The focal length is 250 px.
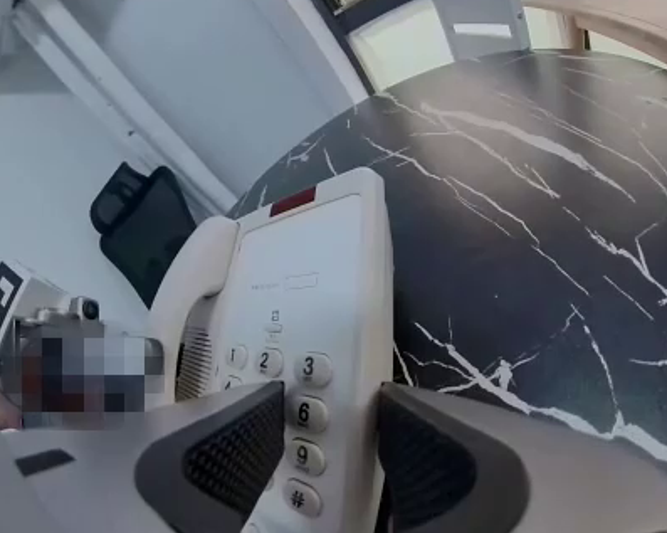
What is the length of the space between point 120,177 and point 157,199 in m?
0.216

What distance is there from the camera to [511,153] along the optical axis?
0.184 metres

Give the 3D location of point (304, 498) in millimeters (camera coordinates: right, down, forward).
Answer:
(-12, 101, 88)

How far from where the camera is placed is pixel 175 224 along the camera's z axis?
36.82 inches

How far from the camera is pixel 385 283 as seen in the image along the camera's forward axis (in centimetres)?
10.8

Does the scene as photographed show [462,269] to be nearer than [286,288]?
No

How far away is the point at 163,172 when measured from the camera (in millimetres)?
906

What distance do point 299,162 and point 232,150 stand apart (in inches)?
28.96

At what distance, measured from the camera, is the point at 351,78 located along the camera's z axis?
85.5cm

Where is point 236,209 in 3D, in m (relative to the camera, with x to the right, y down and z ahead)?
(-0.205, -0.120, 0.507)

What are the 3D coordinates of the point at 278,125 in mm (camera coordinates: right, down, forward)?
(-217, -552, 905)

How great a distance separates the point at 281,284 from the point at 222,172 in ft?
3.879

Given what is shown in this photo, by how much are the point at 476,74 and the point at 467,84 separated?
0.038 m

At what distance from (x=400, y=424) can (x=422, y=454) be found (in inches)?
0.56

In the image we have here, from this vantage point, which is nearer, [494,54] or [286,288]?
[286,288]

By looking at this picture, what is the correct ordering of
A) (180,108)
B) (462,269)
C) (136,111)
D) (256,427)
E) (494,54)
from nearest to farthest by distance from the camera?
(256,427) < (462,269) < (494,54) < (136,111) < (180,108)

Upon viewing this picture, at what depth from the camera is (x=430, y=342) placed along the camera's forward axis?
0.140 metres

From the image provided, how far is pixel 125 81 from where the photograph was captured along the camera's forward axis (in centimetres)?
66.8

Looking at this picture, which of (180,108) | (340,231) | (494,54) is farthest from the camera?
(180,108)

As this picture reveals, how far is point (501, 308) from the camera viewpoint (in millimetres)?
127

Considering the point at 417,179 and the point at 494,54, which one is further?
the point at 494,54

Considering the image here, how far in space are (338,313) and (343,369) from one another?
23 millimetres

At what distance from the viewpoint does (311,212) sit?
5.02 inches
